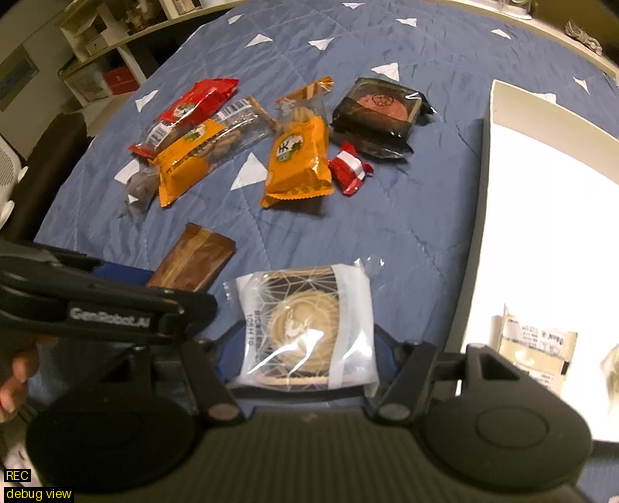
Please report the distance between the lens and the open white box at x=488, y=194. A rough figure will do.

About 6 inches

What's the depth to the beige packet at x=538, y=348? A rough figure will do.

About 5 inches

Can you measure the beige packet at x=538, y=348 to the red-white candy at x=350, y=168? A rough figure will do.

About 7 inches

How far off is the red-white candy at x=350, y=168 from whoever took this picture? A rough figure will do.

About 8 inches

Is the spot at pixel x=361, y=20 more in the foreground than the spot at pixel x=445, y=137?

No

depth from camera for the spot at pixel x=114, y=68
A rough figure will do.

About 32 inches

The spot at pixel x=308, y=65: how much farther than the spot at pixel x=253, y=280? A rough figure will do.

About 5 inches

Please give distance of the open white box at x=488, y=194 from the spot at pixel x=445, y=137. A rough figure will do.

About 4 inches

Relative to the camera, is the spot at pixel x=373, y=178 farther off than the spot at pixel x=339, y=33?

No

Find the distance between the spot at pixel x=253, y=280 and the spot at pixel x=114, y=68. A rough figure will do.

About 54 inches

